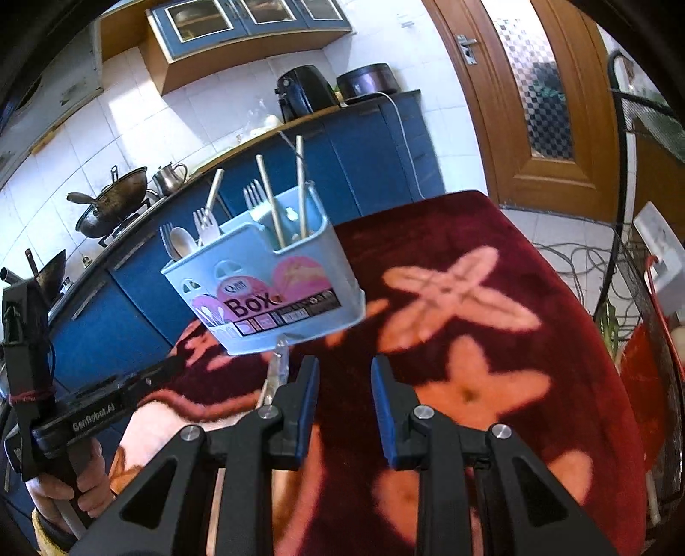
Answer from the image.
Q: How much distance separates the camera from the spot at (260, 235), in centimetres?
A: 21.1 cm
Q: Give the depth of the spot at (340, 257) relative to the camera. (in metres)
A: 0.259 m
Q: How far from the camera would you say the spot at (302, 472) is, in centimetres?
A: 15.8 cm
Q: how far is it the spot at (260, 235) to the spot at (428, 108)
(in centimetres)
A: 149.9 cm
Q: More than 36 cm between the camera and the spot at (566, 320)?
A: No
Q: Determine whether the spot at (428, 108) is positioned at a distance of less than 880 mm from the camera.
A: No
